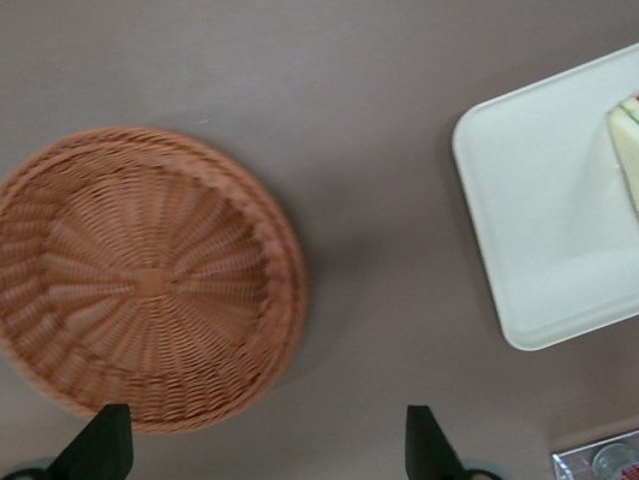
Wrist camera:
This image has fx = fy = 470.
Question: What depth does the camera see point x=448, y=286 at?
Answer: 48.6 centimetres

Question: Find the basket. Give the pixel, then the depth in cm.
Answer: x=142, y=280, 45.0 centimetres

